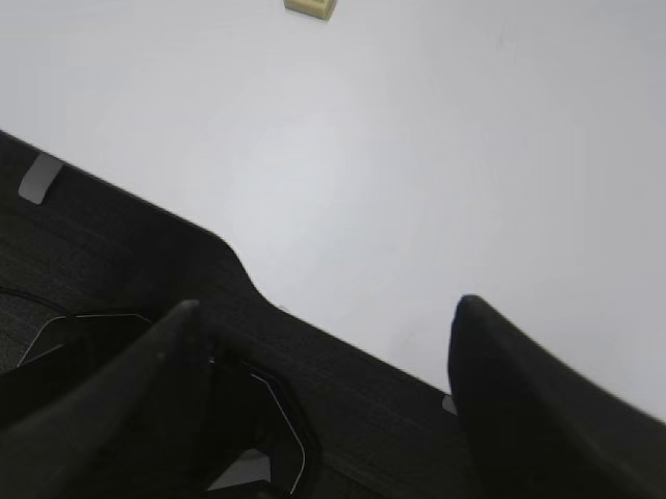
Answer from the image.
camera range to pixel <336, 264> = 12.3 inches.
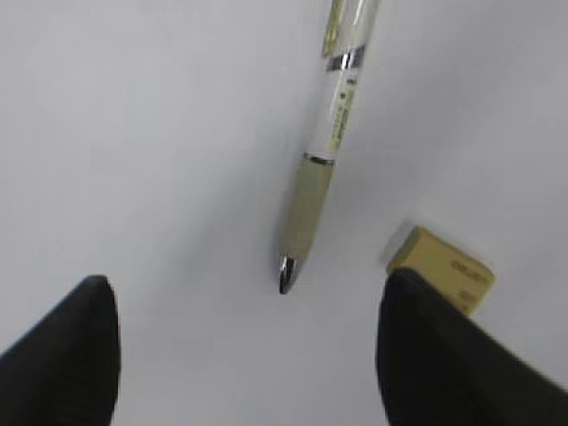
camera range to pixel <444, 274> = 9.1 inches.
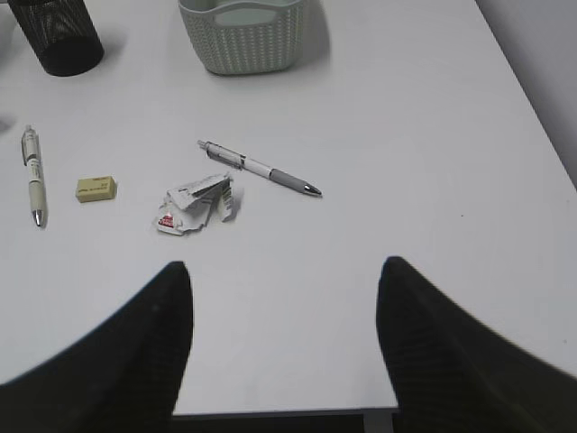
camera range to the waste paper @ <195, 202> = 15.6 inches.
